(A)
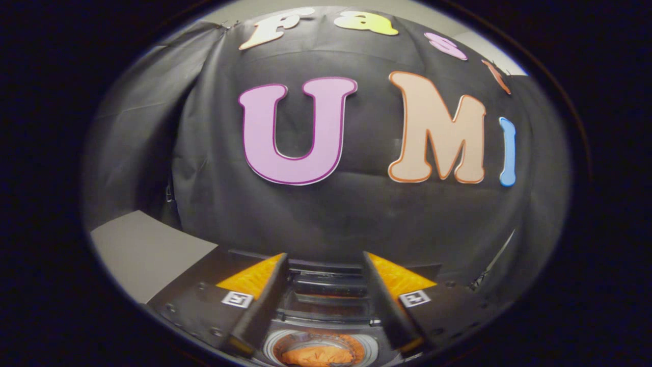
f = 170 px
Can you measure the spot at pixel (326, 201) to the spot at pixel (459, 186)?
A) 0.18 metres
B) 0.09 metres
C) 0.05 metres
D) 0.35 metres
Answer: D)
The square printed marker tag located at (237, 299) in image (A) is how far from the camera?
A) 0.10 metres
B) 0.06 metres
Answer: B)
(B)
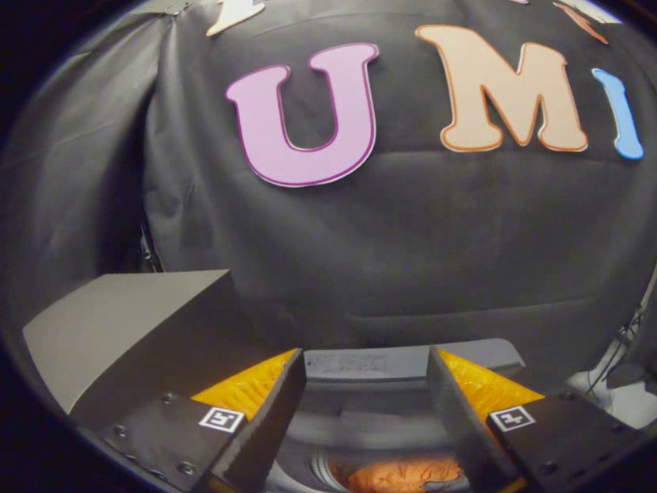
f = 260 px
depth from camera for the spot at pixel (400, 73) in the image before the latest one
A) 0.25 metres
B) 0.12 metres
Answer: A)
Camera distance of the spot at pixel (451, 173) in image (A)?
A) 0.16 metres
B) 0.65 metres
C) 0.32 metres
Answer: C)
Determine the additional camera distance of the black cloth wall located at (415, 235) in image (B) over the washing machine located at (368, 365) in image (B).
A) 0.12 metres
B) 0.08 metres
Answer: B)
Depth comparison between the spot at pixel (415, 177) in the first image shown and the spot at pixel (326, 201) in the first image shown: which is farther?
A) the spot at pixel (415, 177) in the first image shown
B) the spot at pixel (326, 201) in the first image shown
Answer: B)
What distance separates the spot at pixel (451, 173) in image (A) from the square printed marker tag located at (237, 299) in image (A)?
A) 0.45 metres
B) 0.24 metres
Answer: A)
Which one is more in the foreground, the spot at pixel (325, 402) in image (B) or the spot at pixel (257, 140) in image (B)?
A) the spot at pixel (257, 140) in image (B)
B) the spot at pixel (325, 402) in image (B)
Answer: B)
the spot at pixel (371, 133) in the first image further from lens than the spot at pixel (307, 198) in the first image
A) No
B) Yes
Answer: A)
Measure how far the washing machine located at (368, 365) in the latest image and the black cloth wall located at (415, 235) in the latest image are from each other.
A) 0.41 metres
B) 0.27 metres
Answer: B)
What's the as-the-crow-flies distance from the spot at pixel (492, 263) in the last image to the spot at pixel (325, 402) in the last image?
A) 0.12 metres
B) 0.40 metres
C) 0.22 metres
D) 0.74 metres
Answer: B)
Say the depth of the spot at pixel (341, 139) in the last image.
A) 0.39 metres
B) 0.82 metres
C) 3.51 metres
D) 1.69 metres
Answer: A)
